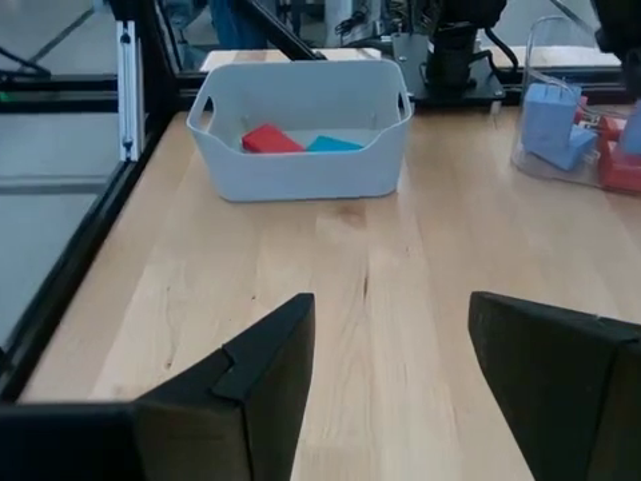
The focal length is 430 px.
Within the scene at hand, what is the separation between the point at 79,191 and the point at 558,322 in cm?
208.4

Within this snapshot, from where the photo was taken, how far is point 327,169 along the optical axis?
1.279 ft

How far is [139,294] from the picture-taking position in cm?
35.8

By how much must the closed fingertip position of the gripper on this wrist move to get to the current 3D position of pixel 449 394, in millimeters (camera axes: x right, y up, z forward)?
(64, -83, 169)

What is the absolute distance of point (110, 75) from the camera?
0.597m

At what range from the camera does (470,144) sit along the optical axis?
0.478 meters

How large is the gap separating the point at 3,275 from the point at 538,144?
5.631ft

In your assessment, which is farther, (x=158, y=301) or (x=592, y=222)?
(x=592, y=222)

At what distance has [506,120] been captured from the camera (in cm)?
51.0

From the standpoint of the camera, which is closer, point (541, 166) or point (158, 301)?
point (158, 301)

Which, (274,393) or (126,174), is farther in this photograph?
(126,174)

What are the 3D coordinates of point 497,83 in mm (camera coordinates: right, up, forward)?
(223, 198, 527)

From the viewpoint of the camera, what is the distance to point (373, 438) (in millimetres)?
261

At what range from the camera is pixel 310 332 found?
0.317 feet

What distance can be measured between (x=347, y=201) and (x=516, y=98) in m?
0.283

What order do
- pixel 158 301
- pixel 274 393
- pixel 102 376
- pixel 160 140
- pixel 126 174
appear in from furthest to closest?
1. pixel 160 140
2. pixel 126 174
3. pixel 158 301
4. pixel 102 376
5. pixel 274 393

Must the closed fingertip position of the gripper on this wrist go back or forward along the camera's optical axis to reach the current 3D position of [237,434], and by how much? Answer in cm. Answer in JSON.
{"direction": "back", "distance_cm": 5.1}

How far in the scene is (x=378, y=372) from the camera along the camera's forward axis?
0.293m

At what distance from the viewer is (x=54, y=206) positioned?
1801 mm

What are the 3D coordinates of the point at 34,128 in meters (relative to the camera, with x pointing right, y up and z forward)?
(-1.392, 0.545, 2.233)

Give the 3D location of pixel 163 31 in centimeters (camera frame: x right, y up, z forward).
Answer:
(-18.2, 24.4, 52.1)

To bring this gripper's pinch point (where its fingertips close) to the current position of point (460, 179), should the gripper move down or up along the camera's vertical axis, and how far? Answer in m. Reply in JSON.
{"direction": "up", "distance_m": 0.081}

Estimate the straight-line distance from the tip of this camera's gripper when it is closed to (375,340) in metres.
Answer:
0.210

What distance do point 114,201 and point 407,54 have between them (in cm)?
42.5

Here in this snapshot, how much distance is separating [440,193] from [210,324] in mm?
246

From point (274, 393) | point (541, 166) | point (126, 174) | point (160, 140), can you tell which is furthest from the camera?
point (160, 140)

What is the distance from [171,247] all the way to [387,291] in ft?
0.635
